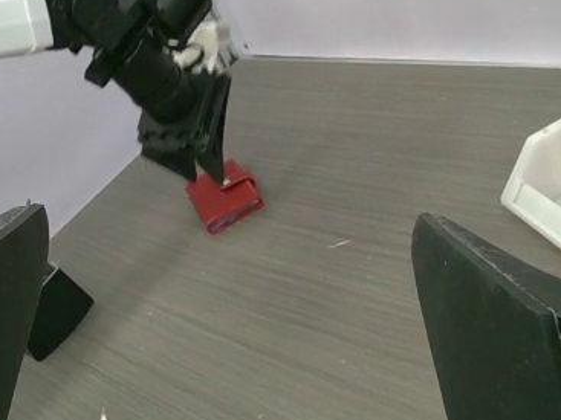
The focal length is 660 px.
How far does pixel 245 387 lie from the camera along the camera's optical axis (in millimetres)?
614

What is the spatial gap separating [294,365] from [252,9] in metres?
0.66

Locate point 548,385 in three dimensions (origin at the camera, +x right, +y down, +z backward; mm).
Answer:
(35, 23, -90)

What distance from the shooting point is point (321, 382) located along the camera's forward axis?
588 millimetres

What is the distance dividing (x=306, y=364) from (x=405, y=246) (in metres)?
0.15

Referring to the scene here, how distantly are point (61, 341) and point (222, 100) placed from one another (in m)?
0.33

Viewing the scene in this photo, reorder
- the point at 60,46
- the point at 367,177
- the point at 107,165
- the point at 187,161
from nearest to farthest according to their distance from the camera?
the point at 60,46
the point at 187,161
the point at 367,177
the point at 107,165

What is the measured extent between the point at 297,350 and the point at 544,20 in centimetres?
48.7

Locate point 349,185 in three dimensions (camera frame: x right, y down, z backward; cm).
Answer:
(7.8, -2.9, -77.3)

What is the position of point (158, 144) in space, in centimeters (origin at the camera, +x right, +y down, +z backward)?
(-12.6, -6.7, -66.8)

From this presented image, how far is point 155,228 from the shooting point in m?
0.85

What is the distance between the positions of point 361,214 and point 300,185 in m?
0.11

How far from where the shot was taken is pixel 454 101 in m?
0.81

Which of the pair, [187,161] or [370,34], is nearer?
[187,161]

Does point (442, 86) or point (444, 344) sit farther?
point (442, 86)

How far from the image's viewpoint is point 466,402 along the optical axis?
0.12 metres

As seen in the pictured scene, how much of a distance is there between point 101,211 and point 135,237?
10.5 cm

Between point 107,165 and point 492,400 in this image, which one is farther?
point 107,165

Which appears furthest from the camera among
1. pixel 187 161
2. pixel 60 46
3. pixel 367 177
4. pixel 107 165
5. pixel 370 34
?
pixel 107 165

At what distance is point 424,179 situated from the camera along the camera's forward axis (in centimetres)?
73.2

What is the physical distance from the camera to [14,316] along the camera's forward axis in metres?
0.13

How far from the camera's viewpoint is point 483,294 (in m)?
0.11

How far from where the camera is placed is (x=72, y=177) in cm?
101.0
